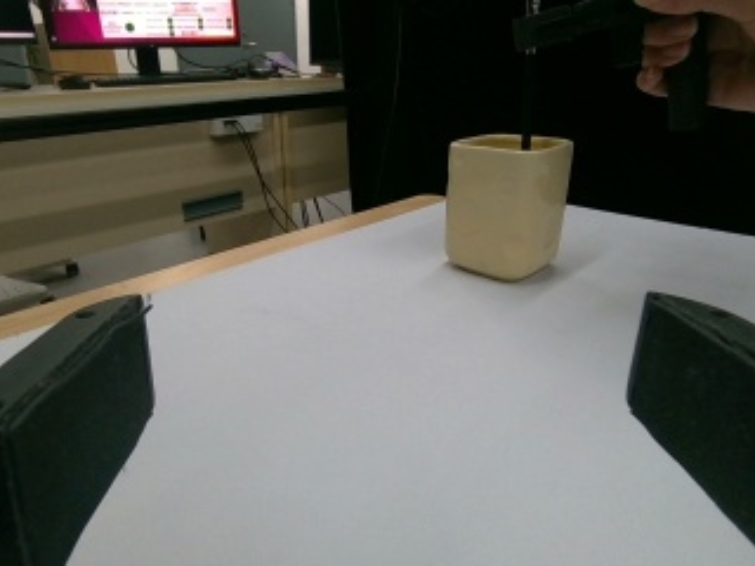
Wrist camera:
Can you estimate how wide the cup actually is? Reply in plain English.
The breadth of the cup is about 95 millimetres.

